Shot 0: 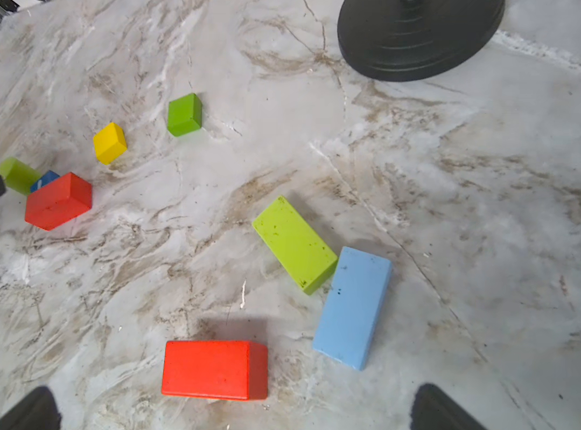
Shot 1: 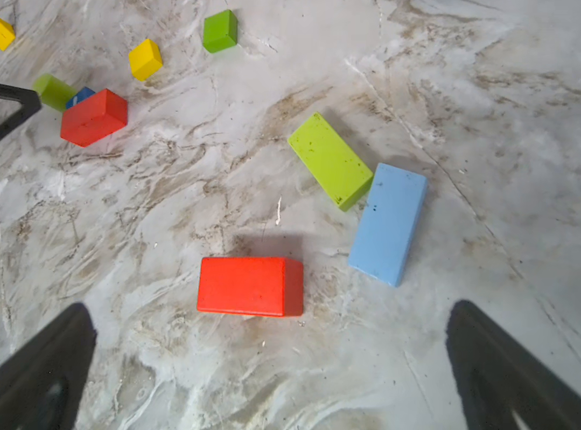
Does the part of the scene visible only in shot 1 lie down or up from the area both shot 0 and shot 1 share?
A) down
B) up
A
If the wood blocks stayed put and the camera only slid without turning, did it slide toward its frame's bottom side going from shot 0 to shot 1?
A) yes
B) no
A
